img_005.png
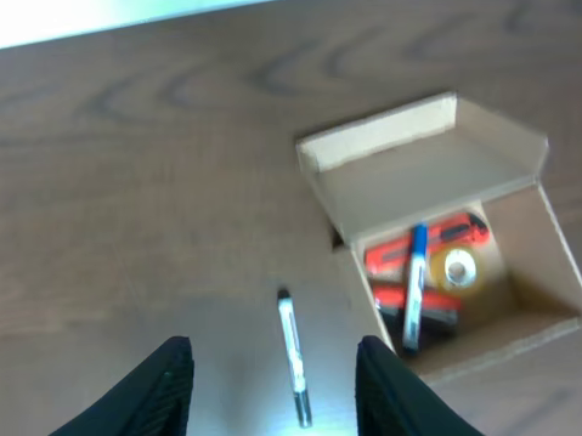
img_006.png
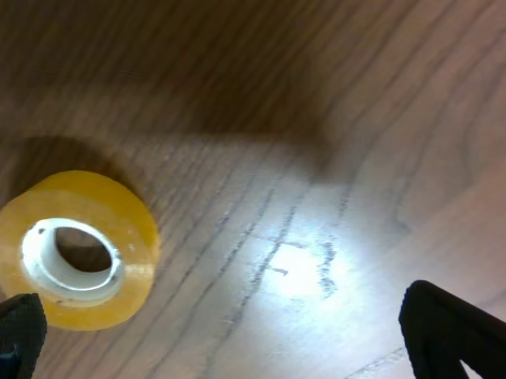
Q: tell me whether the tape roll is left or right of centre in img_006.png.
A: left
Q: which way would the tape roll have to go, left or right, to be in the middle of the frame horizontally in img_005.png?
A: left
